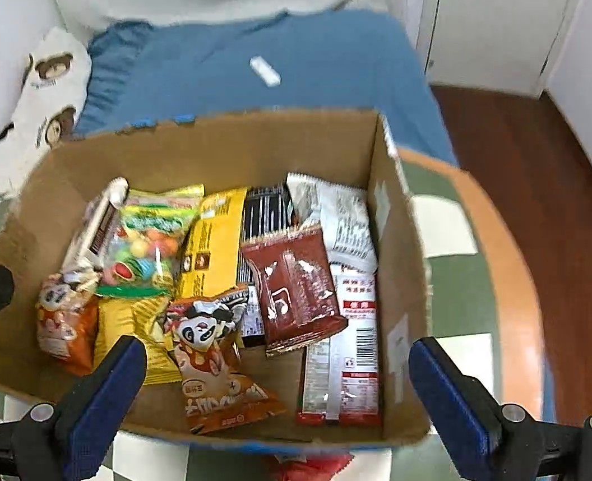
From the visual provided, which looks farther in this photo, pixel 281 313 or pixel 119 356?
pixel 281 313

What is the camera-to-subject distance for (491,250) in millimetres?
262

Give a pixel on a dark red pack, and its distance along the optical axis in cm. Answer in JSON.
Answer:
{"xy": [296, 295], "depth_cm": 23.6}

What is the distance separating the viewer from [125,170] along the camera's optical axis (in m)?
0.306

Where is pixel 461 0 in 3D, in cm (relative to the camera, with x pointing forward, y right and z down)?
(113.9, 75.1, -106.6)

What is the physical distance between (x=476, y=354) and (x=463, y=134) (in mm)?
1458

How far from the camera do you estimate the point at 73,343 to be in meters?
0.224

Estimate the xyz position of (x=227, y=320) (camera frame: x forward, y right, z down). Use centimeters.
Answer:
(21.7, -4.4, 5.2)

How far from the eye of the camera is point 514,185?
1.257 metres

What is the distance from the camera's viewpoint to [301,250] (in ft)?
0.823

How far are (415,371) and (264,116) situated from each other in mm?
224

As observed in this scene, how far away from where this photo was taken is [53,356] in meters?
0.230

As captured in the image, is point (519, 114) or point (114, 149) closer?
point (114, 149)

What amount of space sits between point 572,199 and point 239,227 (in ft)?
5.351

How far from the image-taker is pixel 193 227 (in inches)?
11.31

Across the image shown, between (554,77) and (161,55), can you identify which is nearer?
(161,55)

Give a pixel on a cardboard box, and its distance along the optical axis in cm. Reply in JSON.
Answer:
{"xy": [397, 255], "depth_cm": 22.1}

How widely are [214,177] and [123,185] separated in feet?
0.312

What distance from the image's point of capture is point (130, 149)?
0.939ft
